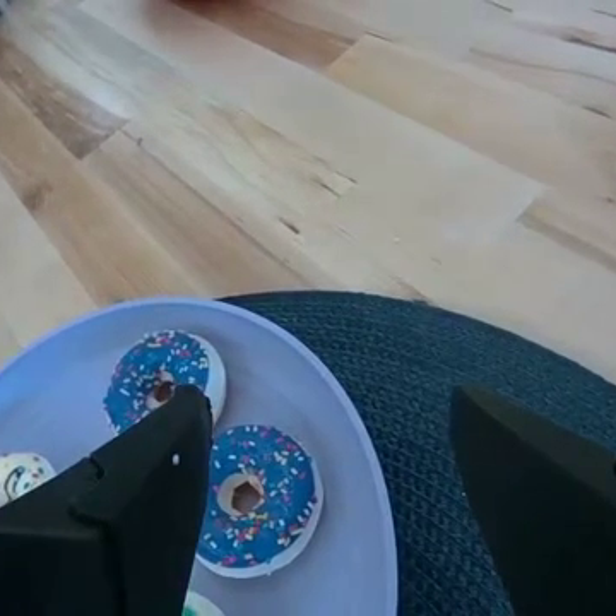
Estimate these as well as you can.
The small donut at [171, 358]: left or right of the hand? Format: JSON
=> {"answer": "left"}
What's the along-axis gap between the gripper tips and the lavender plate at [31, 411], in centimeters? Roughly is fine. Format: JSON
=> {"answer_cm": 11}
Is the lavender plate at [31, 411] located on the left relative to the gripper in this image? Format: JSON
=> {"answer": true}
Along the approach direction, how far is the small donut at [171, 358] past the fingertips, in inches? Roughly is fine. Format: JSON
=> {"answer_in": 4}
